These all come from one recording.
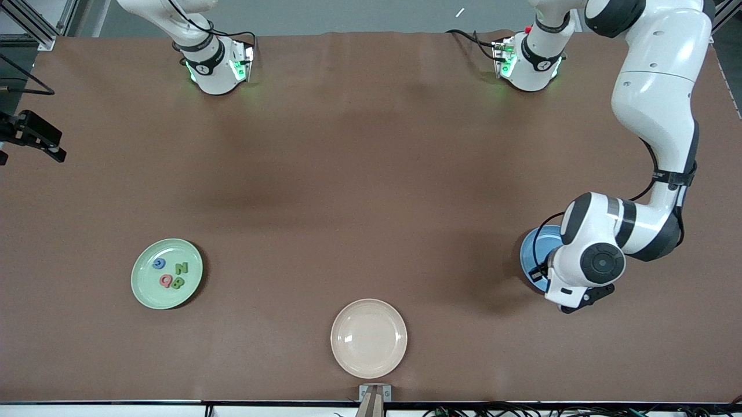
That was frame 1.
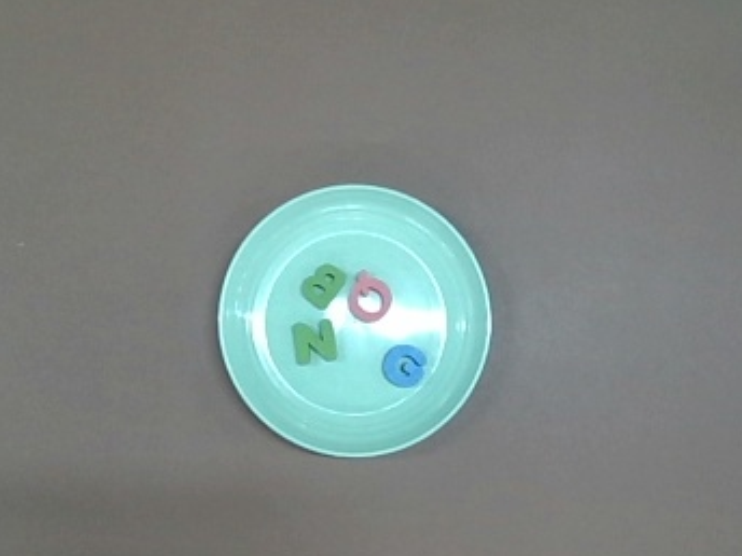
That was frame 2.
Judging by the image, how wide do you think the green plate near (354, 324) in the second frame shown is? 19.8 cm.
